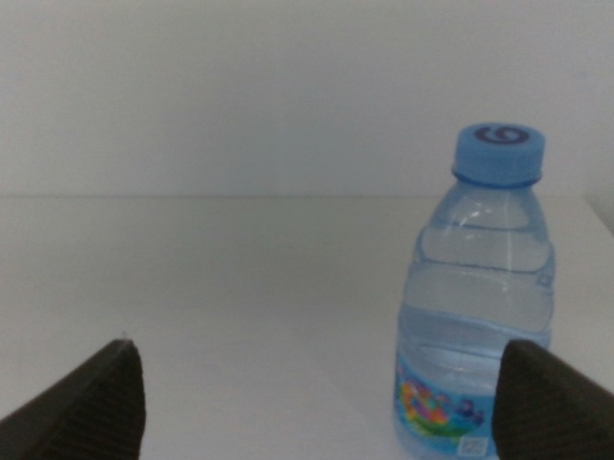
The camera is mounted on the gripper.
**Question:** Tell me the distance from the camera to the surface at (512, 72). I need it in mm.
**Answer:** approximately 499 millimetres

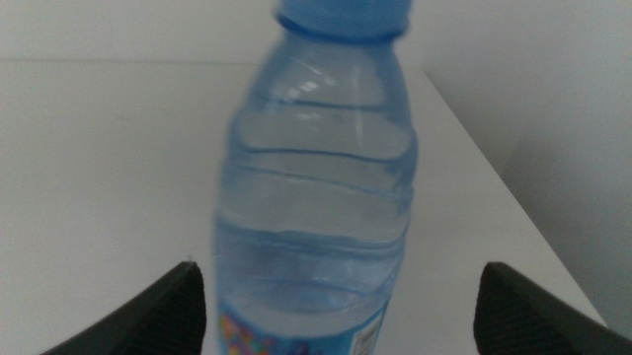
**Question:** Tell me the distance from the camera to the surface at (222, 252). I need it in mm.
**Answer:** approximately 243 millimetres

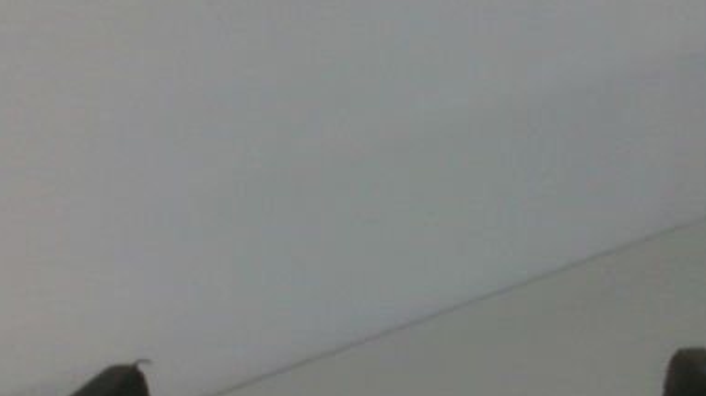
**Question:** Tell me the distance from the camera to the surface at (229, 83). I need it in mm.
**Answer:** approximately 526 millimetres

